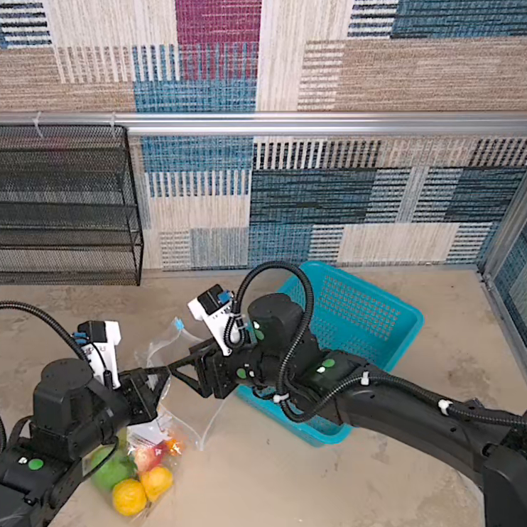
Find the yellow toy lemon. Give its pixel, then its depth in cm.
(158, 481), 87.7 cm
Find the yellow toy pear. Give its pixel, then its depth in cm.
(129, 494), 85.2 cm
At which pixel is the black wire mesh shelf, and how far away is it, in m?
(30, 204), 1.122 m
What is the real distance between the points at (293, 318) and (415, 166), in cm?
60.5
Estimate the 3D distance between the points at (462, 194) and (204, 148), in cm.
54.6
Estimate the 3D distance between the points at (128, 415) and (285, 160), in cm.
62.2
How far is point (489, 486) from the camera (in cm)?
48.0
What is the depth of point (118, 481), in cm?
87.1
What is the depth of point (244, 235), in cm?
119.7
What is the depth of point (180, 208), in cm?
113.7
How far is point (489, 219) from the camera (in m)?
1.171
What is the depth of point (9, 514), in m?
0.524
